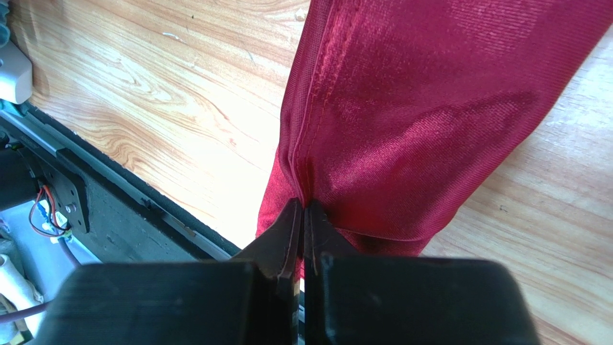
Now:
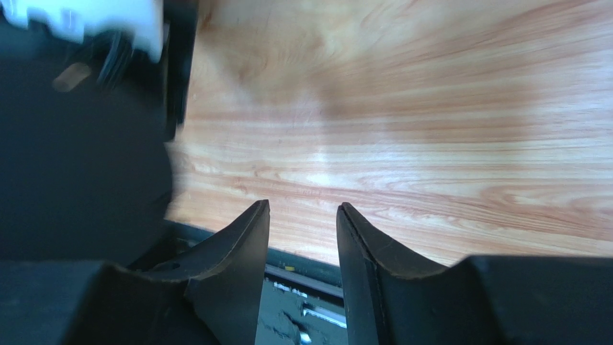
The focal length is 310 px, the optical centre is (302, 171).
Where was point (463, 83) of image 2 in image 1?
out of view
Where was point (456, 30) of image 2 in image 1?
out of view
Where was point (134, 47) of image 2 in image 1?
out of view
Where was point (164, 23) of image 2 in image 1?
out of view
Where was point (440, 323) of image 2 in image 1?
on the gripper
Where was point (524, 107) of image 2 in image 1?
out of view
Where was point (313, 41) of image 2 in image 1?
out of view
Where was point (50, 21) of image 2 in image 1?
out of view
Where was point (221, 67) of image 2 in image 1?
out of view
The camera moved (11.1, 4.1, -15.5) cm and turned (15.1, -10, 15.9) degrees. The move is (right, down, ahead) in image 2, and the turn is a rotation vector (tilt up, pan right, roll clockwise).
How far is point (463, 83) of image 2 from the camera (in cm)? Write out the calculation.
In image 1: out of view, so can't triangulate
Depth by eye ~ 16.1 cm
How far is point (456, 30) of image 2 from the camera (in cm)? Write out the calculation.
In image 1: out of view, so can't triangulate
Depth by eye ~ 15.5 cm
